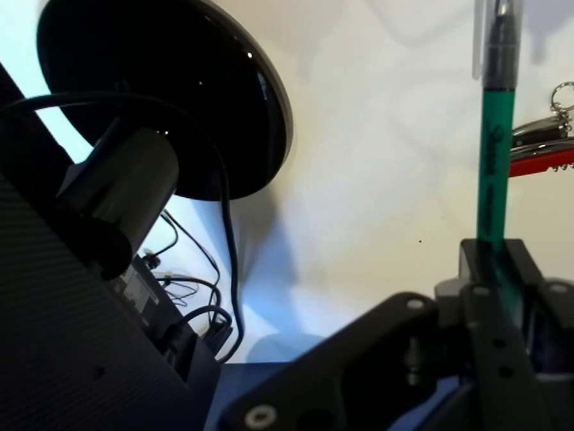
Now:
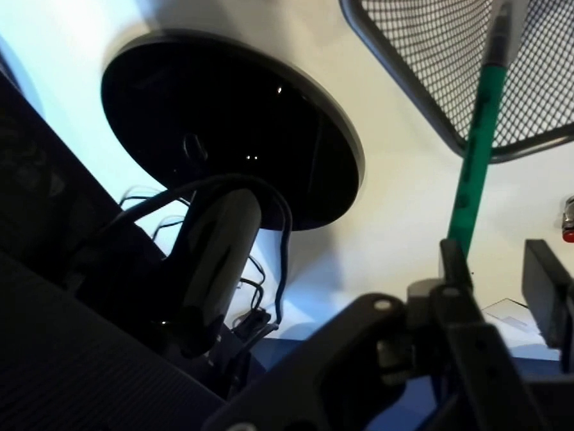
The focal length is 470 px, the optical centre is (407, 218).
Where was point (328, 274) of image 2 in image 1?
[281, 260]
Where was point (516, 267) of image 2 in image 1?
[460, 227]
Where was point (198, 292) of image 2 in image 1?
[115, 200]
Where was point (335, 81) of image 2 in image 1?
[248, 14]
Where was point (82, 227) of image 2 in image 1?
out of view
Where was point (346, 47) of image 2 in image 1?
out of view
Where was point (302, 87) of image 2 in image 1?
[217, 18]
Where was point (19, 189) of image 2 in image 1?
out of view
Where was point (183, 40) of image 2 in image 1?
out of view
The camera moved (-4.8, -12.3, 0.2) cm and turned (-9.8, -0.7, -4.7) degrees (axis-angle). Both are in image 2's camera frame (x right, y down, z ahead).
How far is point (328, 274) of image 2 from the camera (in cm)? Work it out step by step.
Same point in image 1: (281, 260)
Lens distortion: small
With the camera's turn undone = (281, 260) rotated by (9.8, 0.7, 4.7) degrees = (287, 169)
Shift in y = 169 − 274 = -105 px
Pixels from centre = 169 − 218 = -49 px
Depth = (focal length × move down − pixels from centre × move ahead) / shift = (470 × (-12.3) − (-49) × 0.2) / (-105) = (-5781 − (-9.8)) / (-105) = -5771.2 / (-105) = 55.0 cm
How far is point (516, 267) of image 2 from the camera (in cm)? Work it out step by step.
Same point in image 1: (460, 227)
Lens distortion: small
With the camera's turn undone = (460, 227) rotated by (9.8, 0.7, 4.7) degrees = (469, 151)
Shift in y = 151 − 267 = -116 px
Pixels from centre = 151 − 218 = -67 px
Depth = (focal length × move down − pixels from centre × move ahead) / shift = (470 × (-12.3) − (-67) × 0.2) / (-116) = (-5781 − (-13.4)) / (-116) = -5767.6 / (-116) = 49.7 cm
